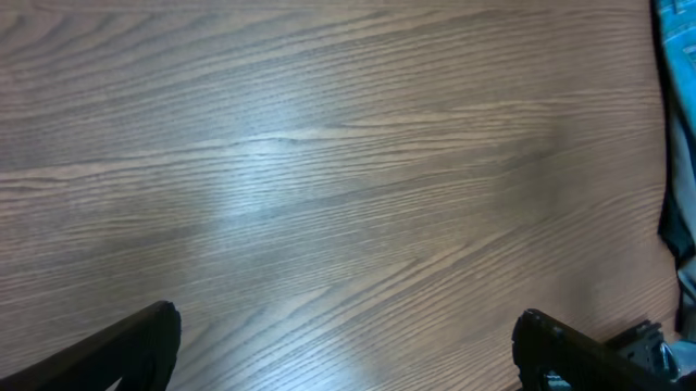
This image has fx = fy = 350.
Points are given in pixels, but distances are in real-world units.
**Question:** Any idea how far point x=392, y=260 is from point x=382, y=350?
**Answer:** roughly 3.9 inches

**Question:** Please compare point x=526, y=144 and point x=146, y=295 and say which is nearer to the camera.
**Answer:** point x=146, y=295

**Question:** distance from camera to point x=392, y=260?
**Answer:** roughly 15.5 inches

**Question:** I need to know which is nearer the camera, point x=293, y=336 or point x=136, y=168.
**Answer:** point x=136, y=168

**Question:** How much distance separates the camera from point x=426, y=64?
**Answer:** roughly 16.4 inches

